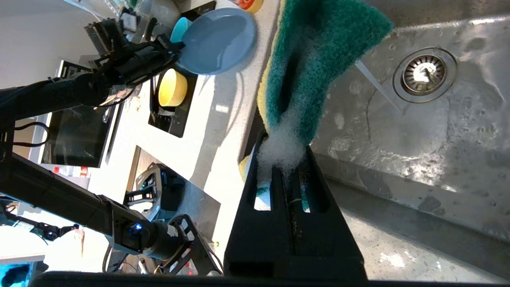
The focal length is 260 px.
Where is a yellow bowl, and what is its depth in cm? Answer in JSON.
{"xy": [172, 87], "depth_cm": 80.5}
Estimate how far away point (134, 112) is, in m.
1.181
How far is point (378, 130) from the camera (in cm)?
57.3
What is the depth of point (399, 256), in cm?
32.8
